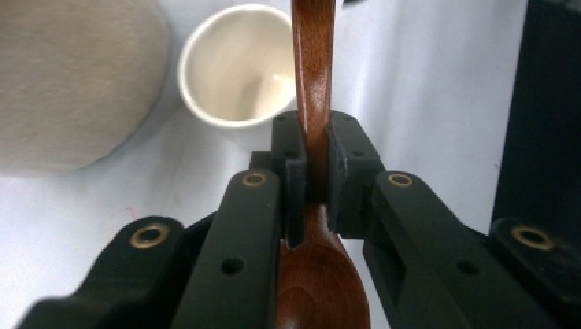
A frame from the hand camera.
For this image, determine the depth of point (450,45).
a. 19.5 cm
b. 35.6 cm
a
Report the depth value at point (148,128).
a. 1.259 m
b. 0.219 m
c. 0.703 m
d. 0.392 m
b
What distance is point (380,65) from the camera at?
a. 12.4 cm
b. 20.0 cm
b
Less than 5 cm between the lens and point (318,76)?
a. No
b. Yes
a
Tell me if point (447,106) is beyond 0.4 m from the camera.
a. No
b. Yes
a
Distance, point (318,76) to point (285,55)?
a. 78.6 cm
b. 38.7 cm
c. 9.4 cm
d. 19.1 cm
c
